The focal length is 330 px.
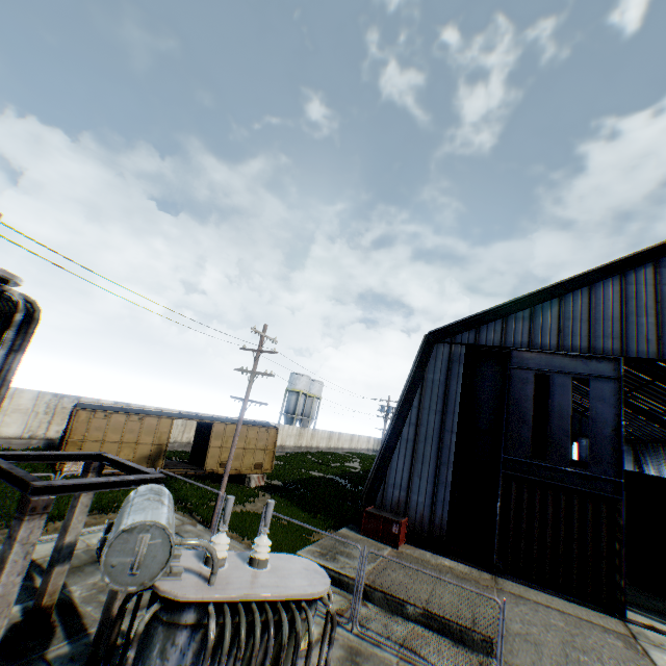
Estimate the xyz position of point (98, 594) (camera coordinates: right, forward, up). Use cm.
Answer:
(-616, 874, -687)

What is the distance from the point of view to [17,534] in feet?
16.7

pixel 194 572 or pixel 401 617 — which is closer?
pixel 194 572

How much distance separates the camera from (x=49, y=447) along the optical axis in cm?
2145

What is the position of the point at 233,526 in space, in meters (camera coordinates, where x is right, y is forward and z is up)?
(-4.64, 15.55, -9.02)

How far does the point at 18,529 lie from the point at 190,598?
3052mm

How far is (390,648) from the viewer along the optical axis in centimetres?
904

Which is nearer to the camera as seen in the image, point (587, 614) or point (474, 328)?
point (587, 614)

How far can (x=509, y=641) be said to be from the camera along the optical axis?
403 inches

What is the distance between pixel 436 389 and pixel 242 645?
52.0ft

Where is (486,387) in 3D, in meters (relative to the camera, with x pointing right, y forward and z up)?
(8.30, 18.00, -2.95)

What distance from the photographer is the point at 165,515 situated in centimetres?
466

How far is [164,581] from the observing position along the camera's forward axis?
15.3 feet

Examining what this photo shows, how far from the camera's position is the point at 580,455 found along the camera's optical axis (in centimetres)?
5159

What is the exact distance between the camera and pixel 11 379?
5.09 metres

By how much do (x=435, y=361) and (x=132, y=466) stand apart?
15554 mm

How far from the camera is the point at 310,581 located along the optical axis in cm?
554

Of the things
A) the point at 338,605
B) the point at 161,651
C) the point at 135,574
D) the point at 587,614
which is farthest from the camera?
the point at 587,614

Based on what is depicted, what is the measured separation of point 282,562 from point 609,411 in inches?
639

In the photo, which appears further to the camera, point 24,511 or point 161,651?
point 24,511

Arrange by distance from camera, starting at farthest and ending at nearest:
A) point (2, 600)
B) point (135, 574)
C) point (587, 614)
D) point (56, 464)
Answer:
1. point (56, 464)
2. point (587, 614)
3. point (2, 600)
4. point (135, 574)

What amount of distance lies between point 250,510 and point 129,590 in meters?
16.3

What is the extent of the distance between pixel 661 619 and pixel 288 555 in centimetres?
1773
